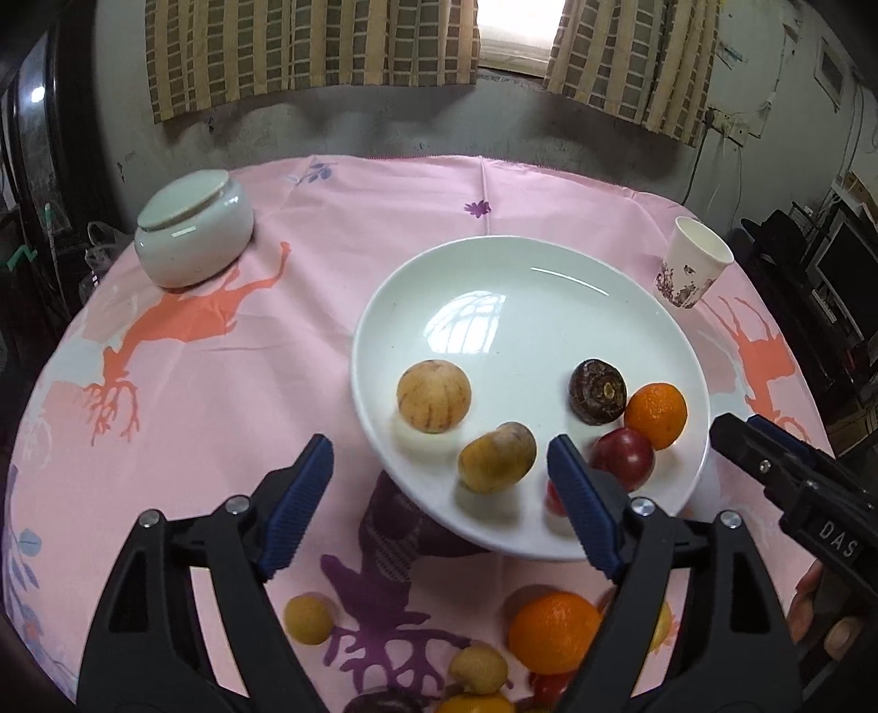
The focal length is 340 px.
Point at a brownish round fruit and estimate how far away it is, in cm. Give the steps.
Location: (434, 394)
Edges: (397, 396), (471, 396)
Span in the image = 471 - 397 = 74 px
Real span ≈ 4.0 cm
Distance from the camera = focal length × real span / span in the image = 340 × 4.0 / 74 = 18.4 cm
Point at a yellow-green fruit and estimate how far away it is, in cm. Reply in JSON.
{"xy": [309, 622], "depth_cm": 11.2}
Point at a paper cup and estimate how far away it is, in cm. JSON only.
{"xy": [696, 258], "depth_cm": 23.4}
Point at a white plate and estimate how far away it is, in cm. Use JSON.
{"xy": [516, 310], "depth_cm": 26.3}
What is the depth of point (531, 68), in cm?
60.9
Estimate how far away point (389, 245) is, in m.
0.307
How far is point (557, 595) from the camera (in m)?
0.120
